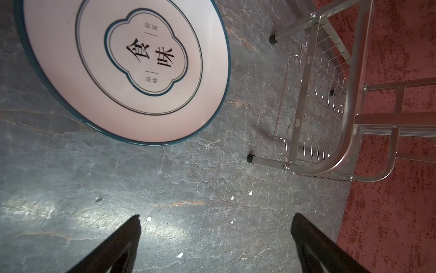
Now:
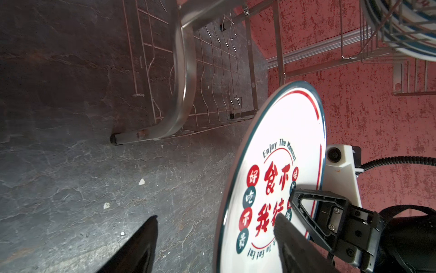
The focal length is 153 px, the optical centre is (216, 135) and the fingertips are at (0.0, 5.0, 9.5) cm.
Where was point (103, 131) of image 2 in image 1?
[246, 151]
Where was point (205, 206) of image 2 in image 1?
[277, 238]
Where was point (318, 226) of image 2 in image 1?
out of view
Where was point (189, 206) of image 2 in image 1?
[267, 230]
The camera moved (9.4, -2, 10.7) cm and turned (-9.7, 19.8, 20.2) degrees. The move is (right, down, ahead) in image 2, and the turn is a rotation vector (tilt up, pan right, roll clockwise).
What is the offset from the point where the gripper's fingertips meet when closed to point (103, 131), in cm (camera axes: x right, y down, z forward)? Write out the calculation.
In image 1: (246, 151)
Lens distortion: small
Corrected for the turn = (246, 151) rotated by (9.7, -19.8, -20.2) degrees = (193, 123)
Parallax in x = 193 - 103 = 90 px
Pixels from centre = 193 - 216 = -23 px
Depth = (focal length * move right - pixels from centre * move ahead) / parallax = (153 * 9.4 - (-23) * 10.7) / 90 = (1438.2 - (-246.1)) / 90 = 1684.3 / 90 = 18.7 cm
Right of the camera = (x - centre x) * depth / focal length = (103 - 216) * 18.7 / 153 = -13.8 cm
Down from the camera = (y - centre y) * depth / focal length = (131 - 135) * 18.7 / 153 = -0.5 cm
Offset = (right, down, depth) - fingertips = (-13.8, -0.5, 18.7) - (0.0, 5.0, 9.5) = (-13.8, -5.5, 9.2) cm
If I closed now, would that point be between the fingertips? no
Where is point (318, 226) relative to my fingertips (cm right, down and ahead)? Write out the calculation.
In image 1: out of view, so can't triangulate
Estimated depth ≈ 19.8 cm
Right of the camera ≈ 13.2 cm
Down from the camera ≈ 11.0 cm
Offset = (right, down, depth) - fingertips = (13.2, 11.0, 19.8) - (0.0, 5.0, 9.5) = (13.2, 6.0, 10.3) cm
If I closed now, would that point be between the fingertips? no
